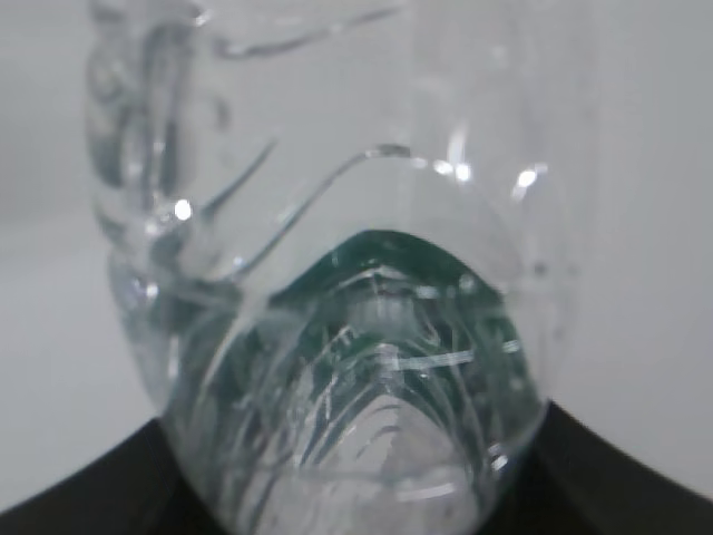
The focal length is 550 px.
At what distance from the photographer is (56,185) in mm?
308

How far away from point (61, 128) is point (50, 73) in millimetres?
29

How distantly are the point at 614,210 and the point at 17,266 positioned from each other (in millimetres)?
339

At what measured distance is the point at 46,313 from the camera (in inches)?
12.63

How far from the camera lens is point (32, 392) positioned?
324mm

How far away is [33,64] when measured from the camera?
0.281m

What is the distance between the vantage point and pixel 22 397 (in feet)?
1.046

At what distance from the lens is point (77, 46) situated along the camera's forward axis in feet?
0.987

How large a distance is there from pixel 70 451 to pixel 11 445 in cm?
4.2

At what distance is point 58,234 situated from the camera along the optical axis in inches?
12.47

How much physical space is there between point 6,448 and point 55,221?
0.134 metres

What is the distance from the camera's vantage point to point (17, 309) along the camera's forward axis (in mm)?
304

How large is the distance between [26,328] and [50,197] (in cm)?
7.5

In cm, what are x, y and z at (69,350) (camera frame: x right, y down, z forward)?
(-17.9, 6.4, 34.2)

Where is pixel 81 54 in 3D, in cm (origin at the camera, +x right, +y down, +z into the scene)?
(-15.3, -10.7, 30.4)

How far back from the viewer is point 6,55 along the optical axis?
0.267 metres

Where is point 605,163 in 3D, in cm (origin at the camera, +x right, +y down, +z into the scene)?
(14.8, -5.1, 33.0)

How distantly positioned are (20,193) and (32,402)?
12.6cm
